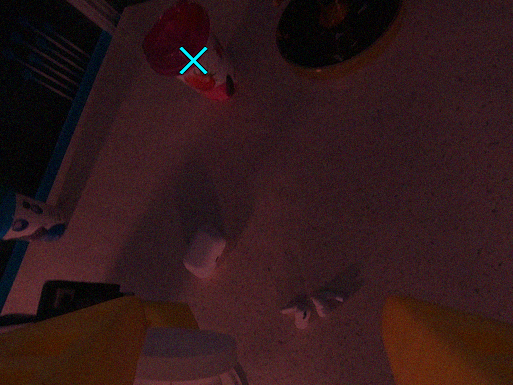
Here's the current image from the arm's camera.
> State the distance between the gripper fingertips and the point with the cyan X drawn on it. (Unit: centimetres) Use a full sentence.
From the end effector fingertips to the point with the cyan X drawn on it it is 33.9 cm.
